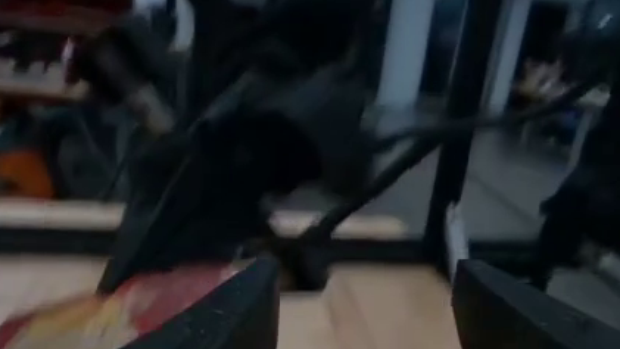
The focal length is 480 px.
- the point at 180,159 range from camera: 24 centimeters
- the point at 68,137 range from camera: 316 centimeters
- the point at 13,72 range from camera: 293 centimeters
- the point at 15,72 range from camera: 293 centimeters
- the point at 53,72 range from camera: 305 centimeters
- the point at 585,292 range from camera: 256 centimeters
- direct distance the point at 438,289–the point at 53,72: 306 centimeters
